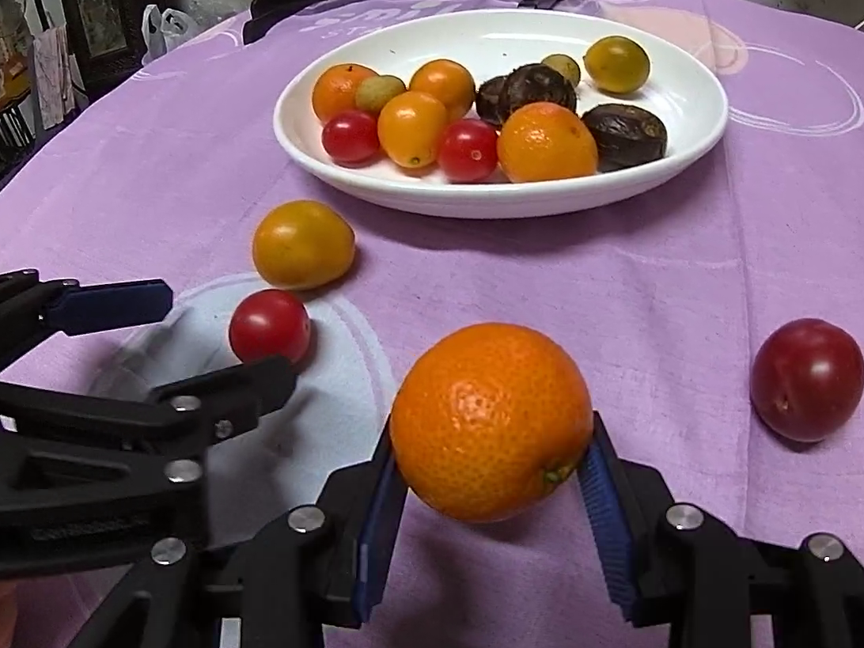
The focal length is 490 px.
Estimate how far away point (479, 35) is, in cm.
33.5
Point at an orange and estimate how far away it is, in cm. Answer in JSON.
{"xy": [493, 413], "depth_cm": 9.1}
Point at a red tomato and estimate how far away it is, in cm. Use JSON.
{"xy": [809, 370], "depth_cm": 12.1}
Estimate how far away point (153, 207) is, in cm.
24.2
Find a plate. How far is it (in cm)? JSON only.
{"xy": [682, 91], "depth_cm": 26.4}
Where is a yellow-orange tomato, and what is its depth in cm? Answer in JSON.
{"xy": [414, 120], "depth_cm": 21.3}
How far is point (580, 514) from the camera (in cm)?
12.8
